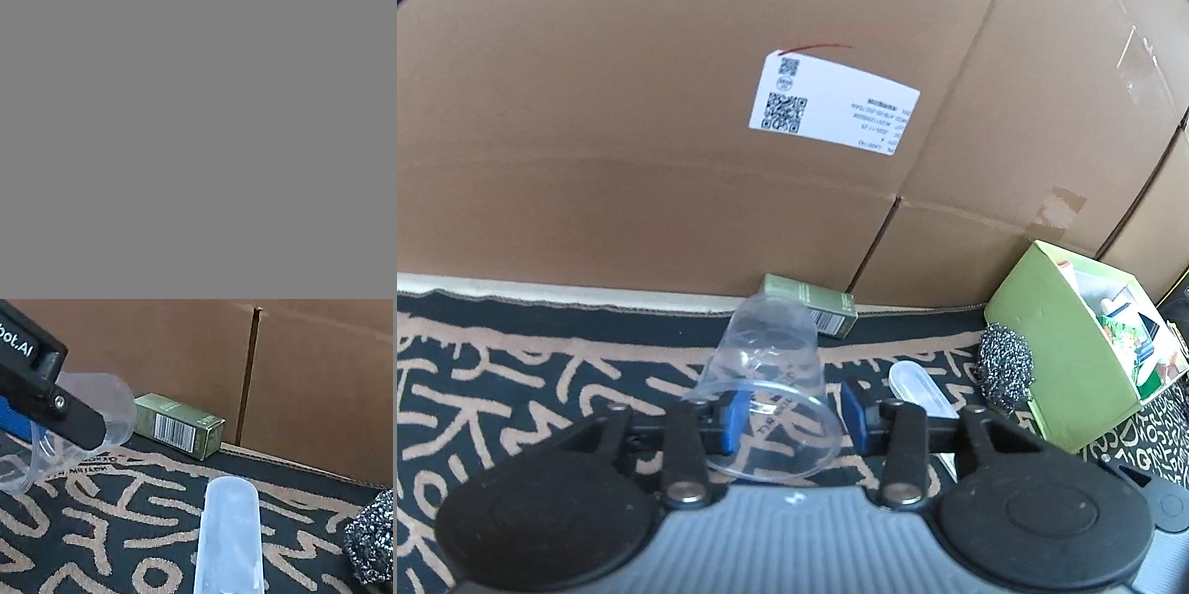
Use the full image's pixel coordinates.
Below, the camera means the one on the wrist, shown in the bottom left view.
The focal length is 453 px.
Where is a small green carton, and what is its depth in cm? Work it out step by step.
Location: (181, 425)
Edge pixels: (169, 447), (184, 404)
Span in pixels = √((184 - 169)² + (447 - 404)²) = 46 px
Physical span ≈ 3.1 cm
Depth = focal length · physical span / span in pixels = 453 · 3.1 / 46 = 30.5 cm
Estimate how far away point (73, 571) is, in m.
0.20
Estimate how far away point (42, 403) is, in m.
0.16
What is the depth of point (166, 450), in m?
0.30
